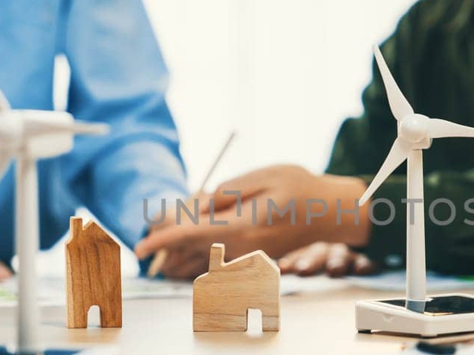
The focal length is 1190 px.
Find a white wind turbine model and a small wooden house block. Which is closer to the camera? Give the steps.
White wind turbine model: pixel (29, 352), depth: about 53.6 cm
Small wooden house block: pixel (93, 275), depth: about 73.8 cm
Depths: 53.6 < 73.8
Closer to the camera: white wind turbine model
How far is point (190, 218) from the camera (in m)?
1.10
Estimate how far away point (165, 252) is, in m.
1.06
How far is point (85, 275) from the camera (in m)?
0.74
